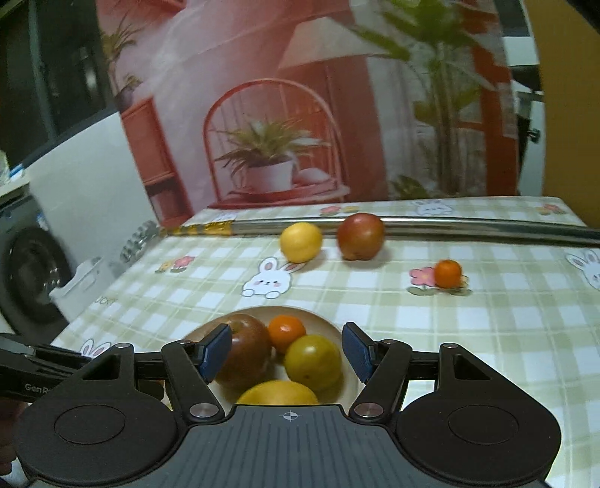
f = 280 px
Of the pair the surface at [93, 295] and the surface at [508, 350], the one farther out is the surface at [93, 295].
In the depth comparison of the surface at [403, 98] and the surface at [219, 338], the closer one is the surface at [219, 338].
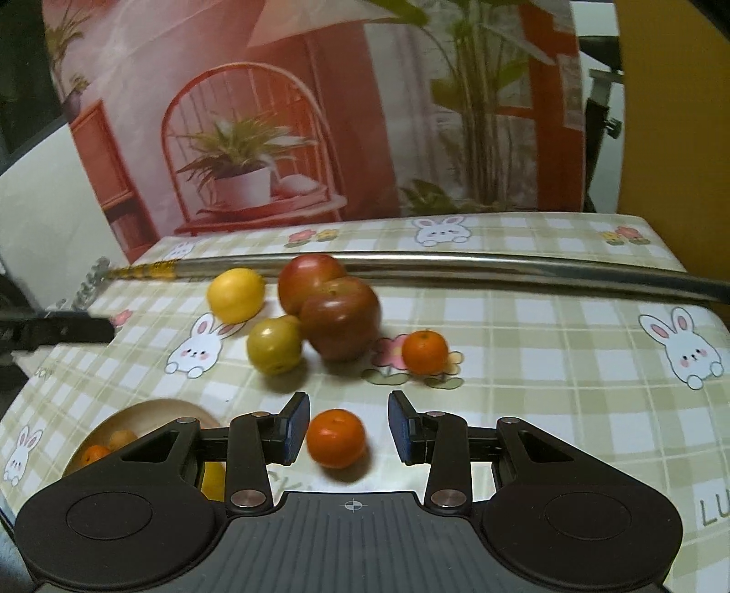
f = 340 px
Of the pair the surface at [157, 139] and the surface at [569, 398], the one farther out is the surface at [157, 139].
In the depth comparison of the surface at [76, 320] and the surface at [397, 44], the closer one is the surface at [76, 320].
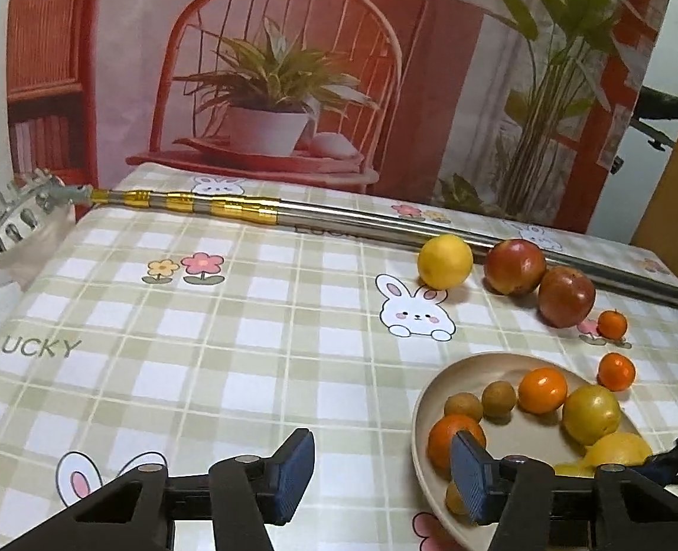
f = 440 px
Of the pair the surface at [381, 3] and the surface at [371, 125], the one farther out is the surface at [371, 125].
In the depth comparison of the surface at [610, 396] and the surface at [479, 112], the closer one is the surface at [610, 396].
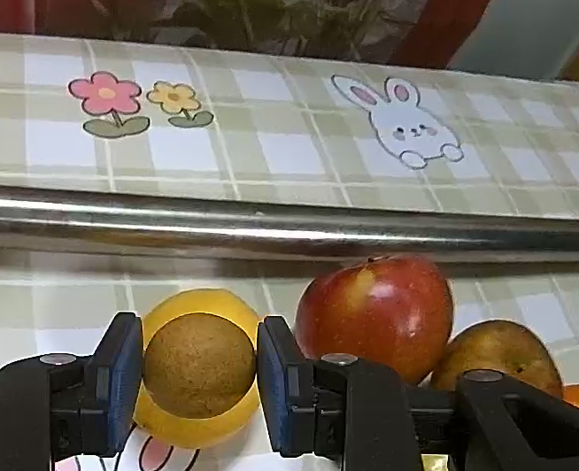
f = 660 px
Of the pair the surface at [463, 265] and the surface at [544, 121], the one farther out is the surface at [544, 121].
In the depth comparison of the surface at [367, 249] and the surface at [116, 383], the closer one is the surface at [116, 383].
